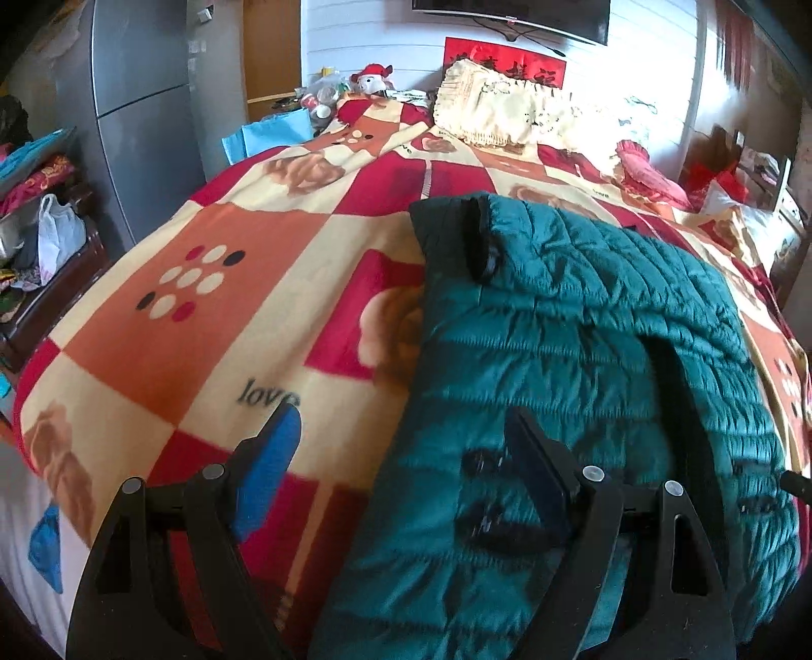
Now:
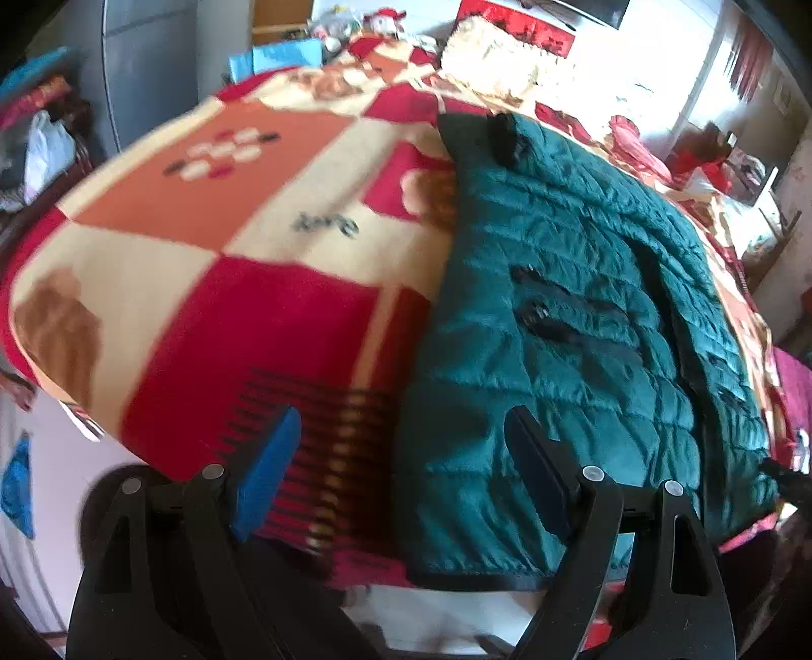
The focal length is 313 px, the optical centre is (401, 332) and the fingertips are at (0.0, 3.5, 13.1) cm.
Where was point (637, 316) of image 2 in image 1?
[636, 474]
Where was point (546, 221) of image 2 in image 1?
[529, 356]
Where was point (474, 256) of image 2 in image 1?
[416, 448]
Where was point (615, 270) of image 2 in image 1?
[618, 405]
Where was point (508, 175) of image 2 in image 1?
[484, 293]
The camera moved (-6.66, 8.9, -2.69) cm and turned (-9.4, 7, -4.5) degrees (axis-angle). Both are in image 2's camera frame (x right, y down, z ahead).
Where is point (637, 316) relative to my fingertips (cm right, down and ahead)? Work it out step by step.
In image 1: (636, 474)
Lens distortion: too large to triangulate
Depth ≈ 20.2 cm
Right of the camera ≈ 19.2 cm
Down from the camera ≈ -1.3 cm
Offset = (right, down, depth) - fingertips = (19.2, -1.3, 20.2) - (0.0, 3.5, 13.1) = (19.2, -4.8, 7.1) cm
Between the fingers? no
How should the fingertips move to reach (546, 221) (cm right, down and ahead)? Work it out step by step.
In image 1: (529, 356)
Lens distortion: too large to triangulate
Depth ≈ 25.0 cm
Right of the camera ≈ 13.2 cm
Down from the camera ≈ -10.1 cm
Offset = (right, down, depth) - fingertips = (13.2, -10.1, 25.0) - (0.0, 3.5, 13.1) = (13.2, -13.6, 11.9) cm
Between the fingers? no
